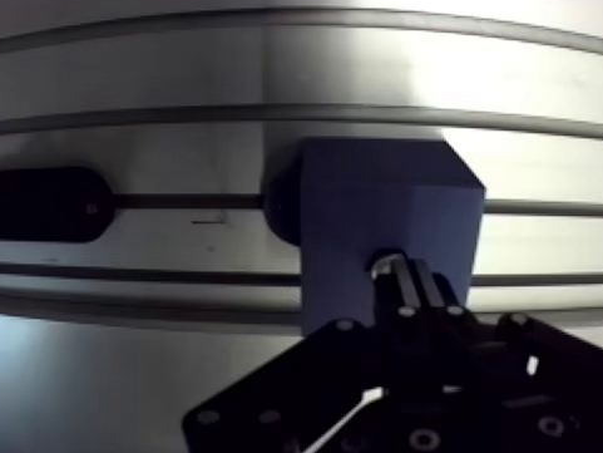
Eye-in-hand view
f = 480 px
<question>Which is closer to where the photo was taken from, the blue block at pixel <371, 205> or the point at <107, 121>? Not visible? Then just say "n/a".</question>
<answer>The blue block at pixel <371, 205></answer>
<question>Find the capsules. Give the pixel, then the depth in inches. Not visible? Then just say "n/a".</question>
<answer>n/a</answer>
